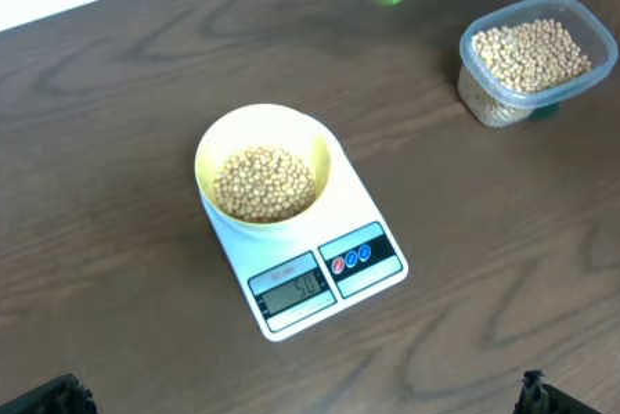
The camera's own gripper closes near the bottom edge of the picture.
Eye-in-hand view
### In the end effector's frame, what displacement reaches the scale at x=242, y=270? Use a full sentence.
Go 6.0 cm to the left, 12.8 cm down and 29.3 cm forward.

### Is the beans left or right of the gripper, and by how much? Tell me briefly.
It's 4.1 cm to the left.

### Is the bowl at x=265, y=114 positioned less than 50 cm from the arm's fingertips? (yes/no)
Yes

